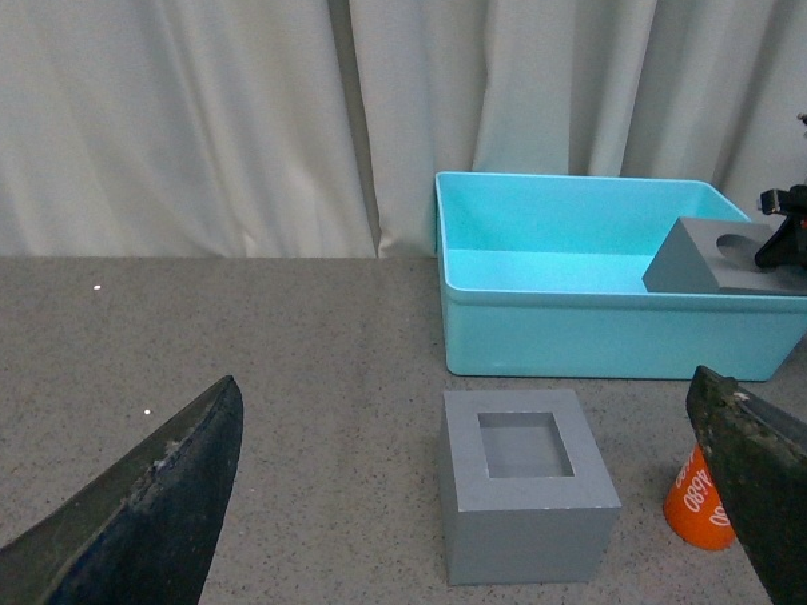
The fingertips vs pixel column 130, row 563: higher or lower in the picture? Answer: higher
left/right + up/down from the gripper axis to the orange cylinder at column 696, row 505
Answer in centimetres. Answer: 17.6cm to the right; 22.2cm down
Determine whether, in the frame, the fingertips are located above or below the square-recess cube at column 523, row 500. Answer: above
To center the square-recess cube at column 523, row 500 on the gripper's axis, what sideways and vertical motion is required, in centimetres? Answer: 5.2cm to the right; 17.5cm down
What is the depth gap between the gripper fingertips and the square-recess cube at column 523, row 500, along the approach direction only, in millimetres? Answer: 115mm
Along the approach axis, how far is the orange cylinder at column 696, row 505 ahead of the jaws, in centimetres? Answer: 14.7cm
